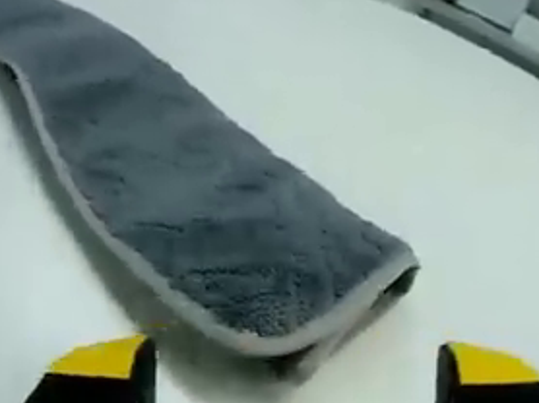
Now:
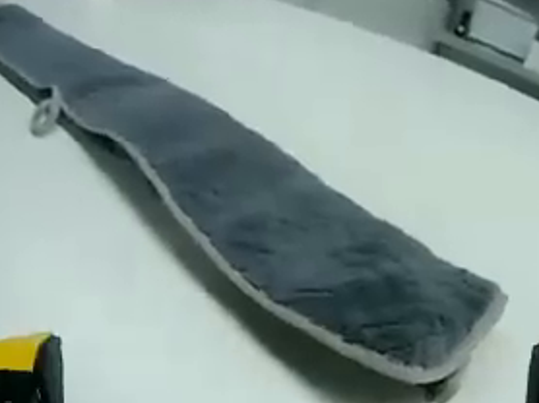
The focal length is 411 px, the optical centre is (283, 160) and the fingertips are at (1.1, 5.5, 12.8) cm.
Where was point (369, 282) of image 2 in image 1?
[225, 221]
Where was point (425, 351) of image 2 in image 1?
[264, 313]
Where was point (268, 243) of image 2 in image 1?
[127, 172]
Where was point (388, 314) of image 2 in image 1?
[232, 261]
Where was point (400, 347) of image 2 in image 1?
[226, 303]
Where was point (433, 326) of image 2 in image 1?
[283, 282]
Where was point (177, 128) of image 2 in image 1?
[79, 58]
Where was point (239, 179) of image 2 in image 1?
[126, 109]
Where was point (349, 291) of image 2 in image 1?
[196, 229]
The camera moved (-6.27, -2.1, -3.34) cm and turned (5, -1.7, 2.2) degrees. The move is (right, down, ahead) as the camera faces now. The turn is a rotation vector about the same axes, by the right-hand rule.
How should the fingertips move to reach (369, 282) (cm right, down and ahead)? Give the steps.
Same point in image 1: (225, 221)
Lens distortion: small
Without the rotation = (225, 221) rotated by (-5, 1.7, -2.2) degrees = (240, 260)
Disparity in x = 240 − 369 = -129 px
Pixels from centre = 240 − 283 = -43 px
Depth = (focal length × move right − pixels from centre × move ahead) / disparity = (411 × (-6.27) − (-43) × (-3.34)) / (-129) = (-2576.97 − 143.62) / (-129) = -2720.59 / (-129) = 21.1 cm
Right of the camera ≈ 4.6 cm
Down from the camera ≈ 6.6 cm
From the fingertips = (right, down, depth) − fingertips = (4.6, 6.6, 21.1) − (1.1, 5.5, 12.8) = (3.5, 1.1, 8.3) cm
Would closing now pinch that exact spot? no
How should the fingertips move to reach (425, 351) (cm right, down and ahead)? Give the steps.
Same point in image 1: (264, 313)
Lens distortion: too large to triangulate
Estimated depth ≈ 16.7 cm
Right of the camera ≈ 6.6 cm
Down from the camera ≈ 8.8 cm
From the fingertips = (right, down, depth) − fingertips = (6.6, 8.8, 16.7) − (1.1, 5.5, 12.8) = (5.5, 3.3, 3.9) cm
Would closing now pinch that exact spot? no
